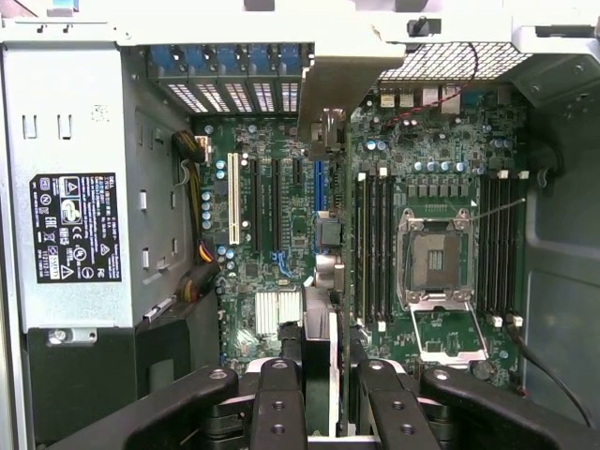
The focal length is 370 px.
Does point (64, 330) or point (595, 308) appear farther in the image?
point (595, 308)

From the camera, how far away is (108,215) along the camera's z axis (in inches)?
8.45

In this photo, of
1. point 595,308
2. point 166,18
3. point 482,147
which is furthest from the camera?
point 482,147

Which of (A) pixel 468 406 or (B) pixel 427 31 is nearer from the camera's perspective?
(A) pixel 468 406

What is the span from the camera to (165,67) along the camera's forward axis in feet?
0.79

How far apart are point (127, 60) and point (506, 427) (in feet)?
0.81

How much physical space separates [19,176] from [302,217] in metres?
0.22

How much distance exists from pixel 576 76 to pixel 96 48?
1.017 ft

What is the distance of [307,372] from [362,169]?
0.857 ft

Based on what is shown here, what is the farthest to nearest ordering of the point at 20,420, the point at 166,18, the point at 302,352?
the point at 20,420
the point at 166,18
the point at 302,352

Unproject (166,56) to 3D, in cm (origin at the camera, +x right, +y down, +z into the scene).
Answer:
(-8.4, -11.0, 23.3)

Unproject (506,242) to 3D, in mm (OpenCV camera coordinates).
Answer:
(206, 13, 363)

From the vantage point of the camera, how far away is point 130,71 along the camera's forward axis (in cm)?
22.1

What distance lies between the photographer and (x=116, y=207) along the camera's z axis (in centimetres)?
21.5

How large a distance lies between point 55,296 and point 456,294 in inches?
13.16

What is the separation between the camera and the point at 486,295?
14.47 inches

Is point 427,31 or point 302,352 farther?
point 427,31

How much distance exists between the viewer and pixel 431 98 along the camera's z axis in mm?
327

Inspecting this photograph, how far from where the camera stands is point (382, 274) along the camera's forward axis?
0.36m

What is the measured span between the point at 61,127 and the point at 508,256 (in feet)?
1.27

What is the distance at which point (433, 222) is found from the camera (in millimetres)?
361

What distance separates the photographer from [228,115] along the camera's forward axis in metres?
0.35

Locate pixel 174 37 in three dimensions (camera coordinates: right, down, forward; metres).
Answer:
(-0.069, -0.107, 0.204)
